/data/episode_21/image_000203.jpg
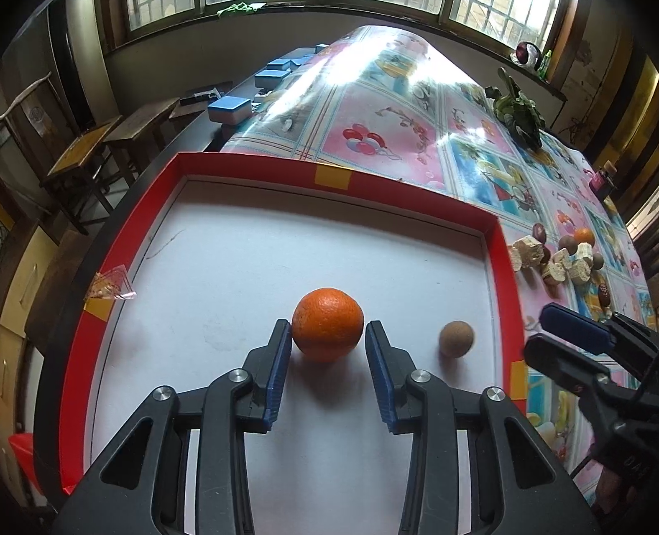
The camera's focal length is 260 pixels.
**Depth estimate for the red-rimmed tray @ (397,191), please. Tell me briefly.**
Maybe 177 mm.

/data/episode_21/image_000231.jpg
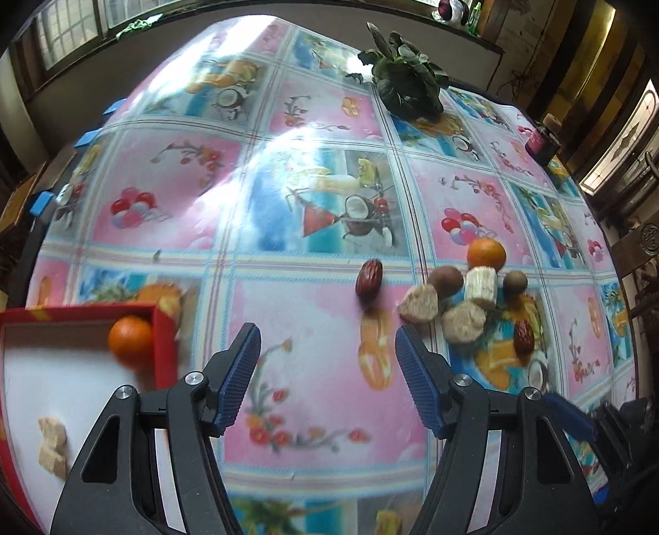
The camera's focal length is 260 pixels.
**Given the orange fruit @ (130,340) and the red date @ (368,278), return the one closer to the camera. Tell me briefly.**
The orange fruit is the nearer one.

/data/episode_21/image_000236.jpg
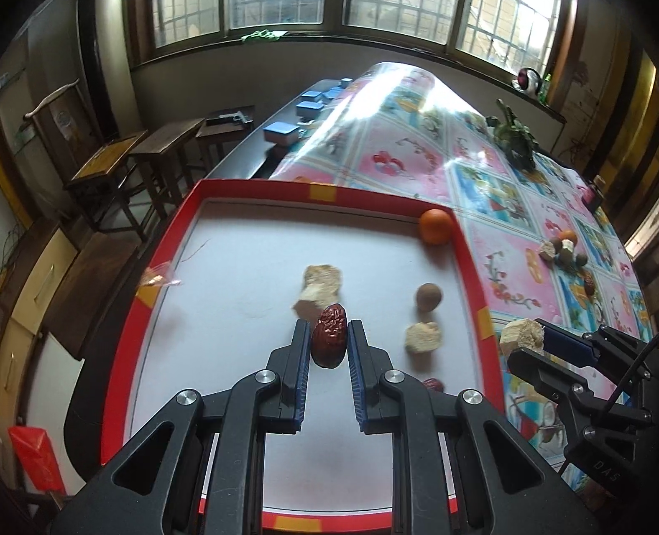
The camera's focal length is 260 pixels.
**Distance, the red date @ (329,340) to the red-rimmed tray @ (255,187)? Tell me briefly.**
It comes to 181 mm.

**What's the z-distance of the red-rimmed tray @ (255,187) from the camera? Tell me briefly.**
About 235 mm from the camera.

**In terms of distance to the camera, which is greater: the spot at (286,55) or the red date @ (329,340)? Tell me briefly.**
My answer is the spot at (286,55).

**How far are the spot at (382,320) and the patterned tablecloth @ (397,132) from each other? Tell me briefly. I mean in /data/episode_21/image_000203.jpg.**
I'd say 214 mm.

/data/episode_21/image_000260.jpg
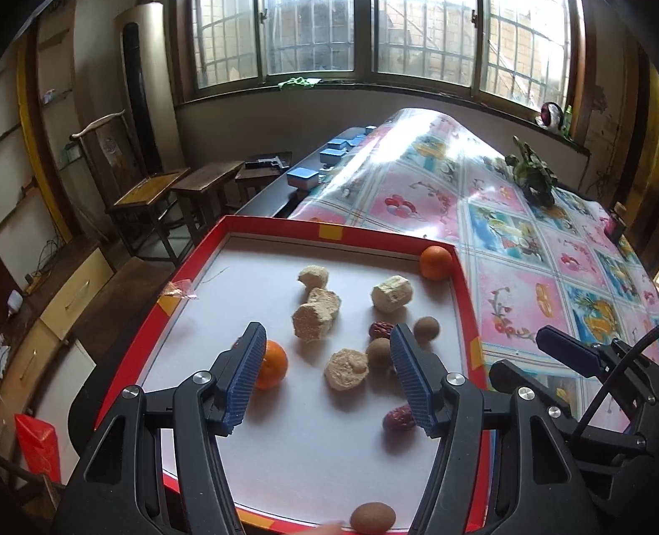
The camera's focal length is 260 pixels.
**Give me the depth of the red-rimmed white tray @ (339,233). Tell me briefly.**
About 272 mm from the camera.

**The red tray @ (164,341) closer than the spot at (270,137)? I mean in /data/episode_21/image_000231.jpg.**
Yes

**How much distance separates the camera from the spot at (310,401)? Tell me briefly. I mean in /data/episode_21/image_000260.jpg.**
Roughly 161 mm from the viewpoint.

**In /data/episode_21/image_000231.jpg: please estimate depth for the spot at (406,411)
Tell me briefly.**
It's 141 mm away.

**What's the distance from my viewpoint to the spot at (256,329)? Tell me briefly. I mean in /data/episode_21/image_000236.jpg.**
It's roughly 173 mm from the lens.

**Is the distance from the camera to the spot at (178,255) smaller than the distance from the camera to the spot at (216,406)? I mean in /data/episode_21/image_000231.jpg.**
No

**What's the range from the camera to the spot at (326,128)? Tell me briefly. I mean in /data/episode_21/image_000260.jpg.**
Close to 1300 mm.

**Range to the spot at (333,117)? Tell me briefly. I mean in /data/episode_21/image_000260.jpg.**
That's 1248 mm.

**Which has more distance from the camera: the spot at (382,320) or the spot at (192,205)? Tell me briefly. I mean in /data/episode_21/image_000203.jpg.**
The more distant is the spot at (192,205).

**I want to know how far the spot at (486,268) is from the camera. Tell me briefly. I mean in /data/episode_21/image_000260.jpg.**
Depth: 269 mm.

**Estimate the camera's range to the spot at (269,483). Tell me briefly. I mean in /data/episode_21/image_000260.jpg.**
Maybe 117 mm.

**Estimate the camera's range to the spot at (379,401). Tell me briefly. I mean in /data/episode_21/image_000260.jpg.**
It's about 162 mm away.

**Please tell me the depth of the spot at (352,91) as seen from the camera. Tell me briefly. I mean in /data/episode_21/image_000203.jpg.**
Close to 248 mm.

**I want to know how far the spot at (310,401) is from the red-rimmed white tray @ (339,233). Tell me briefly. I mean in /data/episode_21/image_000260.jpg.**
Just about 171 mm.

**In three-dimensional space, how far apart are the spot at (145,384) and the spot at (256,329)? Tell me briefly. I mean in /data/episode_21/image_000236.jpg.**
Somewhere around 96 mm.

